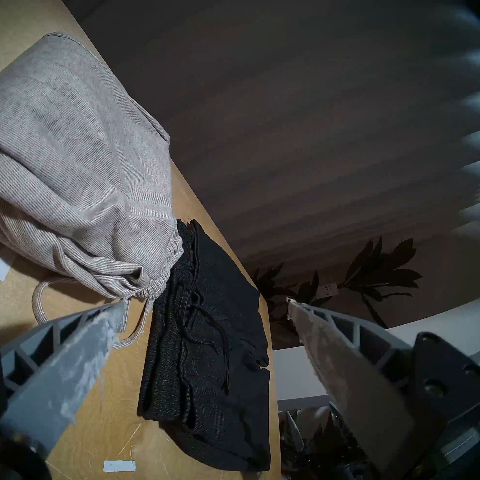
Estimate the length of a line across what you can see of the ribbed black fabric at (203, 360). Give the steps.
Real size ~ 38.8 cm
Edges: (202, 229), (204, 463)
Apparent size = sqrt((204 - 202)**2 + (463 - 229)**2) = 234 px
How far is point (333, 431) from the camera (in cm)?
83.6
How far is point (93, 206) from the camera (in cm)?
16.8
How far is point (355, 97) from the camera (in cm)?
81.9
